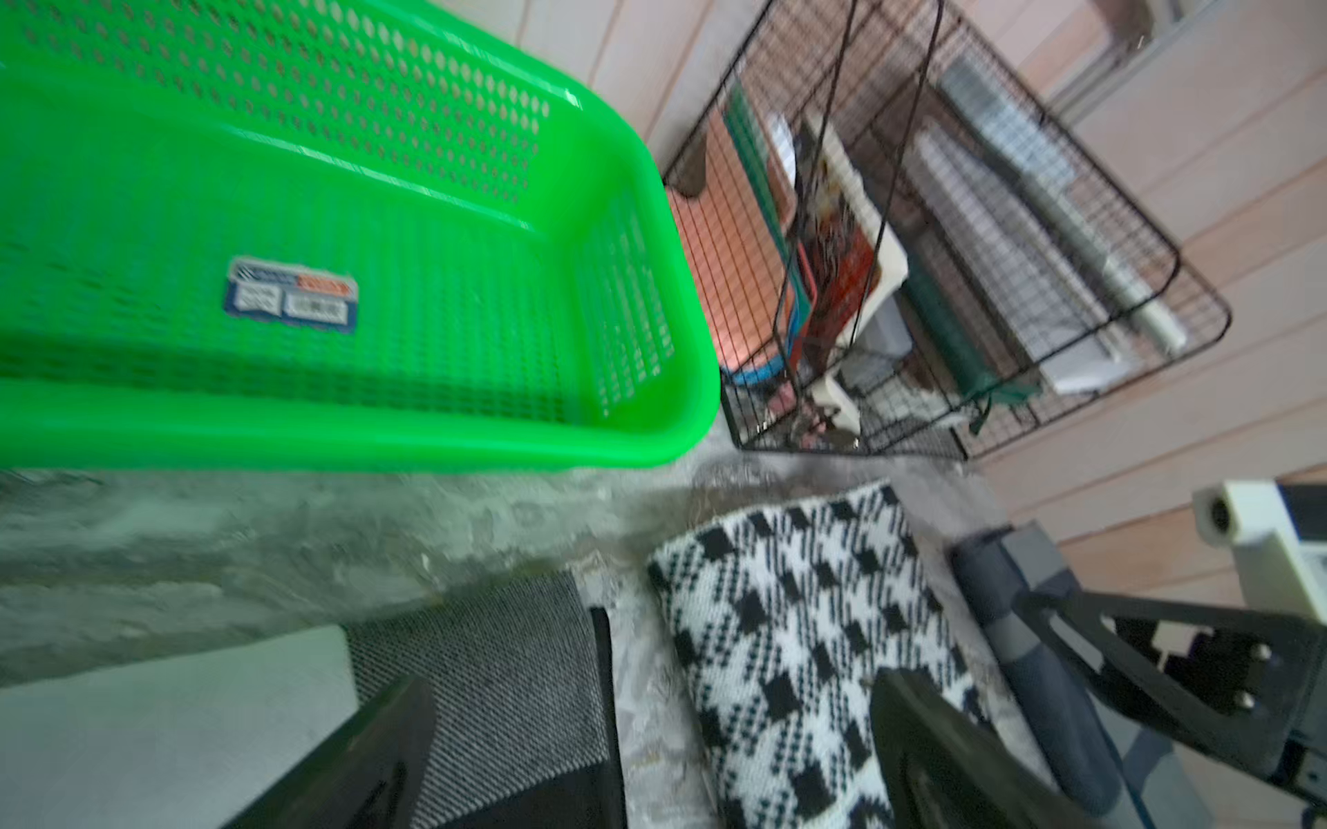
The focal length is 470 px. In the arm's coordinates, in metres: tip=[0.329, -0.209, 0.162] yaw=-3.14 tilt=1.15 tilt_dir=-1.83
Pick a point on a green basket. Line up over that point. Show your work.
Green basket: at (356, 142)
Spot straight below the gripper: (488, 729)
Error right in the image ≈ -0.142 m
Error up in the image ≈ 0.286 m
Image right, in the arm's axes = (cos(yaw), sin(yaw)) = (cos(-3.14), sin(-3.14)) = (-1.000, -0.002)
Image up, in the arm's axes = (-sin(yaw), cos(yaw)) = (0.002, -1.000)
Move = error right · image right + error up · image up = -0.142 · (-1.000, -0.002) + 0.286 · (0.002, -1.000) = (0.143, -0.286) m
Target = tip + move = (0.329, -0.209) + (0.143, -0.286) = (0.472, -0.495) m
Distance to move = √(0.143² + (-0.286)²) = 0.320 m
Already lined up (within 0.02 m)? 0.320 ≥ 0.02, so no
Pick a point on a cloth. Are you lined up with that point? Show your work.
Cloth: at (799, 599)
Spot straight below the gripper: (488, 729)
Error right in the image ≈ 0.166 m
Error up in the image ≈ 0.067 m
Image right, in the arm's axes = (cos(yaw), sin(yaw)) = (cos(-3.14), sin(-3.14)) = (-1.000, -0.002)
Image up, in the arm's axes = (-sin(yaw), cos(yaw)) = (0.002, -1.000)
Move = error right · image right + error up · image up = 0.166 · (-1.000, -0.002) + 0.067 · (0.002, -1.000) = (-0.166, -0.067) m
Target = tip + move = (0.329, -0.209) + (-0.166, -0.067) = (0.163, -0.276) m
Distance to move = √((-0.166)² + (-0.067)²) = 0.179 m
Lined up (within 0.02 m)? 0.179 ≥ 0.02, so no
